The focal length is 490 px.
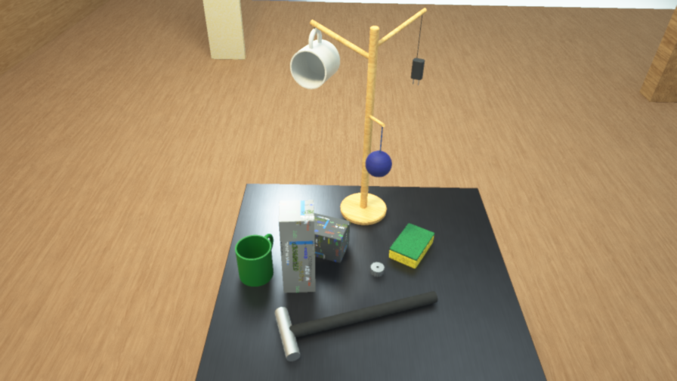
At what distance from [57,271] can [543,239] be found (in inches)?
85.98

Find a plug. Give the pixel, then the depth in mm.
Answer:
[417, 69], 1109 mm

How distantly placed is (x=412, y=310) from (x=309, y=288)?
223mm

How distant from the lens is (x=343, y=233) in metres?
1.106

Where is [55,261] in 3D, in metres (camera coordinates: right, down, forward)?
(-1.238, 0.309, 2.145)

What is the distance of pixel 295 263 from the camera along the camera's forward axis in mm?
1006

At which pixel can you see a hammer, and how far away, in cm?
[341, 320], 97.7 cm

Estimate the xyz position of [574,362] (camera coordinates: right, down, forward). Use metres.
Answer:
(0.863, 0.628, 1.792)

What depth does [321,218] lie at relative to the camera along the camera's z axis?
1.144 meters

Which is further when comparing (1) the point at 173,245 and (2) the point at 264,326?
(1) the point at 173,245

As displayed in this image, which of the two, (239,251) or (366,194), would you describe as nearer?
(239,251)

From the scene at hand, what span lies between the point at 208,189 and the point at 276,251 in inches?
59.66

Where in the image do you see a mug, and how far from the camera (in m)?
(311, 65), 1.139 m

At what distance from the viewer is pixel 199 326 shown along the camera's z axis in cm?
188.8

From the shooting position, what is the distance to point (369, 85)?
41.66 inches

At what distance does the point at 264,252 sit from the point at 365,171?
312 mm

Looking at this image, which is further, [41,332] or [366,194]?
[41,332]

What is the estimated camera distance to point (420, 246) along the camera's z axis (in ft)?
3.725

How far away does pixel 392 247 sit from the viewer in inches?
44.56

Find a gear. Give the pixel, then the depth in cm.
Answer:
[377,269], 109.7 cm

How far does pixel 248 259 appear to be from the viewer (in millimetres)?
1022
